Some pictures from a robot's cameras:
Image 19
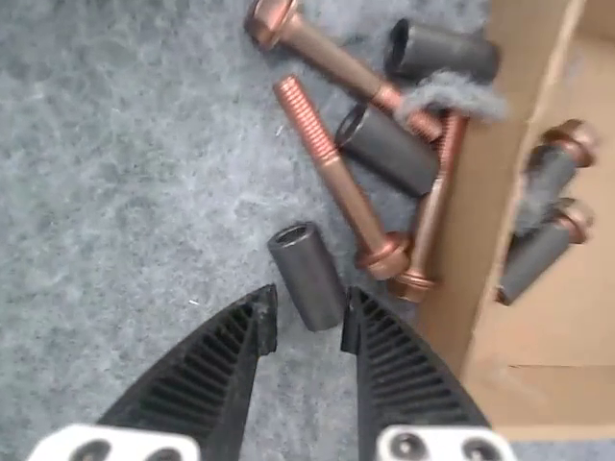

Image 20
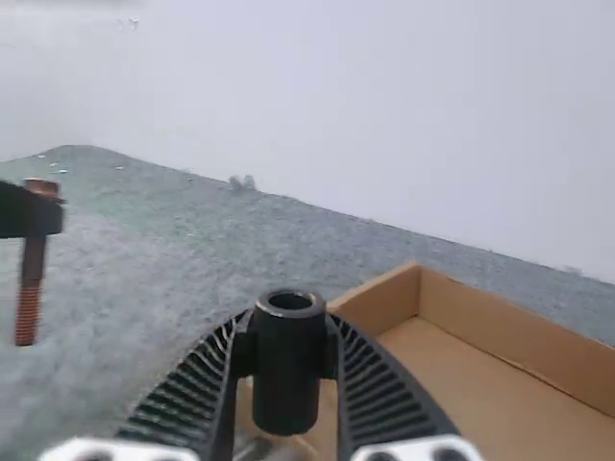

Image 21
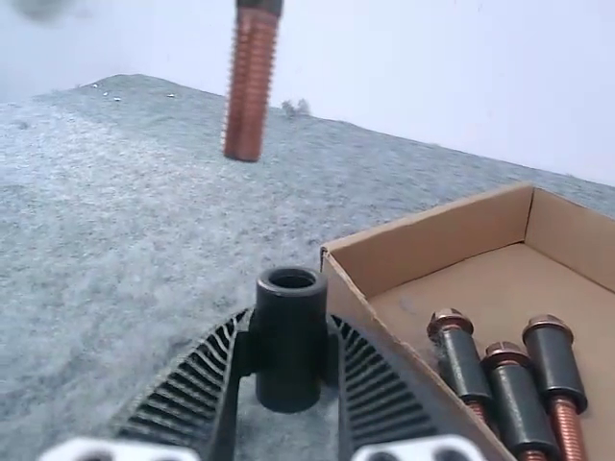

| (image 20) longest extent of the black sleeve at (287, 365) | 40 mm |
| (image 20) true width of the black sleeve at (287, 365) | 20 mm |
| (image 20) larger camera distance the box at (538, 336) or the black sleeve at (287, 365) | The box |
